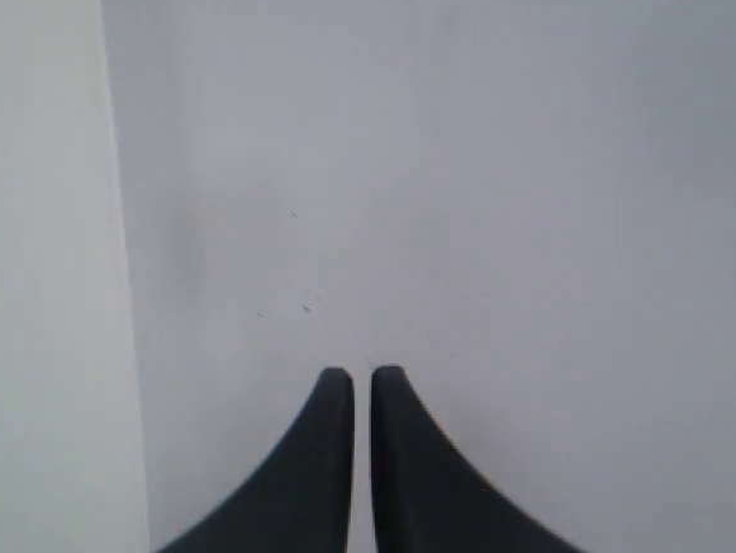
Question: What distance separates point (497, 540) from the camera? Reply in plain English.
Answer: The depth is 6.7 cm.

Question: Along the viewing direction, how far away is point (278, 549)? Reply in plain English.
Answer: About 6.5 cm.

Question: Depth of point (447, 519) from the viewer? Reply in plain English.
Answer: Around 7.1 cm.

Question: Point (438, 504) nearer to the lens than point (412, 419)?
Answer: yes

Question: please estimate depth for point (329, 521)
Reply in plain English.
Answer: That's 7.2 cm.

